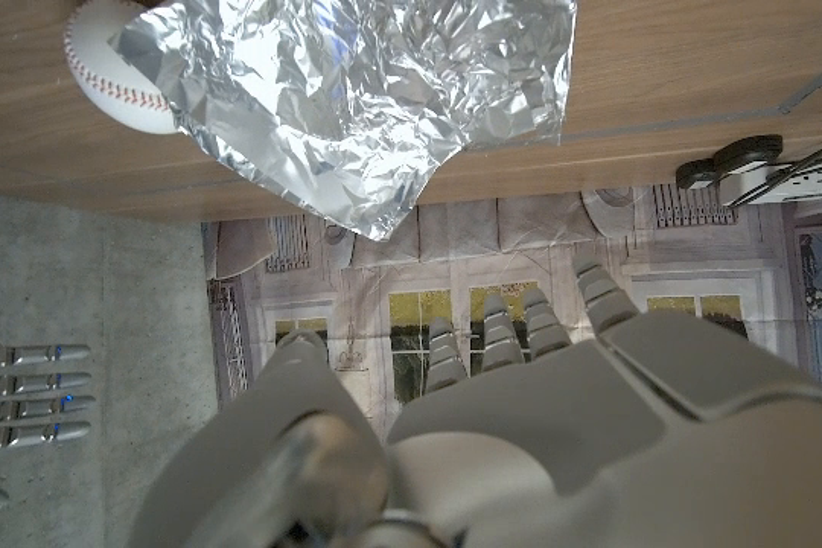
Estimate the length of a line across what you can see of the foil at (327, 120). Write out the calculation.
Actual size ≈ 23.2 cm
Opposite edges: (177, 120), (562, 120)
Size in pixels = 562 − 177 = 385 px
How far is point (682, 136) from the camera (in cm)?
44.4
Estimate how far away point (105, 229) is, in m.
0.797
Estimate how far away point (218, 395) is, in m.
0.974
